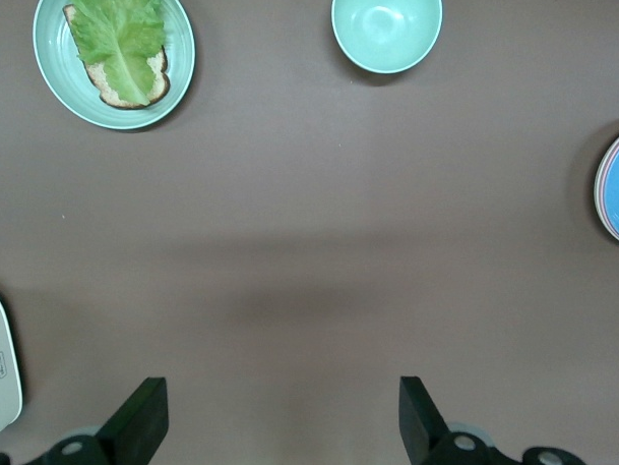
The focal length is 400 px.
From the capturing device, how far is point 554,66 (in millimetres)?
540

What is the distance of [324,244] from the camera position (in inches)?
22.75

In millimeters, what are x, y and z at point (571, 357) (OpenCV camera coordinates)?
(423, 202, 628)

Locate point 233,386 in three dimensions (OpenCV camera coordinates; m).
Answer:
(-0.121, 0.243, 0.619)

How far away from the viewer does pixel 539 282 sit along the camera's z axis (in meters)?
0.60

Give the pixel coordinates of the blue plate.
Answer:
(617,186)

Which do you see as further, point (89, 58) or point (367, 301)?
point (367, 301)

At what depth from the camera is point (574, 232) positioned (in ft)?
1.93

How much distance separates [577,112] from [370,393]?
517 mm

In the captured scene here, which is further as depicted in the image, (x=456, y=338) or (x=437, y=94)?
(x=456, y=338)

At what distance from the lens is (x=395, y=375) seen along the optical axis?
62.4cm

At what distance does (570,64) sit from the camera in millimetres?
540

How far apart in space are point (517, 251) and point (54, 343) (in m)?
0.72

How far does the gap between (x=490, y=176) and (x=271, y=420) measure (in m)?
0.51

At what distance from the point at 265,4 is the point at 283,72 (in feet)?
0.29

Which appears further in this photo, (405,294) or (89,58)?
(405,294)

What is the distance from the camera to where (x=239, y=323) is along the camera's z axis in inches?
23.53

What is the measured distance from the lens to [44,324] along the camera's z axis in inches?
23.21
